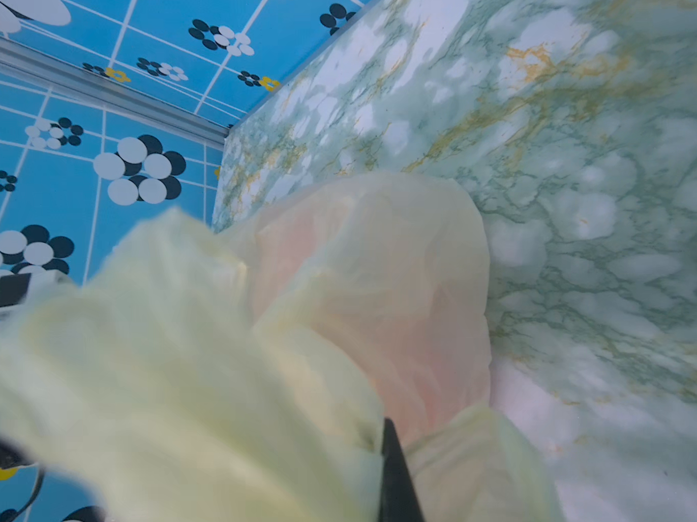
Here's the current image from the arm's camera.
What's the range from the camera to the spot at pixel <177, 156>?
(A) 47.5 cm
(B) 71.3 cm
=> B
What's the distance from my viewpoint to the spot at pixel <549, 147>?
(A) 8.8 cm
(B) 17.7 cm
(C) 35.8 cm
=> B
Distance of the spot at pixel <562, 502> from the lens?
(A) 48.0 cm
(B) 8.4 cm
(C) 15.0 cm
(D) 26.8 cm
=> C
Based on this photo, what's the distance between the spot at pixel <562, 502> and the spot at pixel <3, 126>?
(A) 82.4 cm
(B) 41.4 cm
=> A
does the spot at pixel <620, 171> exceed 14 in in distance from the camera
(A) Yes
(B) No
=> B
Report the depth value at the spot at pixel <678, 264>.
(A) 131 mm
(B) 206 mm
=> A
